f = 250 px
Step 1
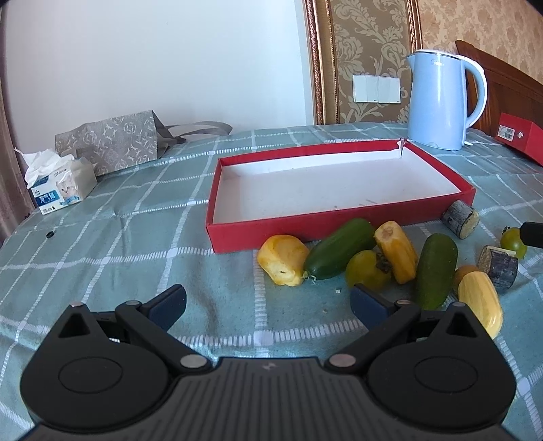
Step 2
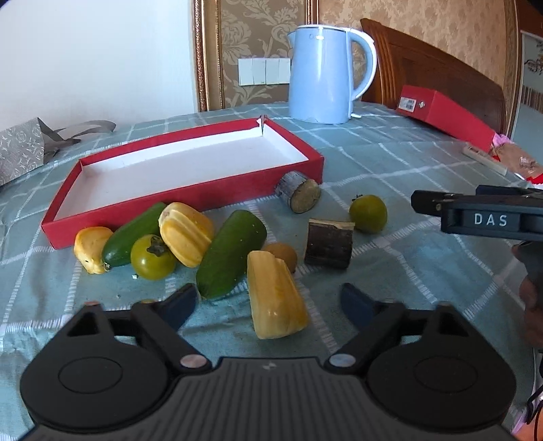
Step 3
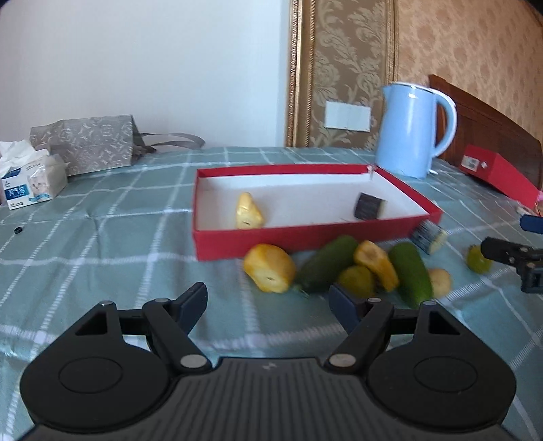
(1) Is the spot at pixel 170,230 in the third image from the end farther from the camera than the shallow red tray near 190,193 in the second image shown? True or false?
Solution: True
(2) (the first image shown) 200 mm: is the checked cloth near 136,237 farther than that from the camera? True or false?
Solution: True
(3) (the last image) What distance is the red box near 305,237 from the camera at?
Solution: 248 mm
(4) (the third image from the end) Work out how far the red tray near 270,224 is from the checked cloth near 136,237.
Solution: 175 mm
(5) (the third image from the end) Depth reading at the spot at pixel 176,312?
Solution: 116 mm
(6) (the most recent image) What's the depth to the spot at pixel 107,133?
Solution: 454 mm
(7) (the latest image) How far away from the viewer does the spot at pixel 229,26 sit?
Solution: 632 mm
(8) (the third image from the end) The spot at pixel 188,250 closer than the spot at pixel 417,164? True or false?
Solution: True
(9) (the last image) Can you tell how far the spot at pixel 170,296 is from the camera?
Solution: 194 mm
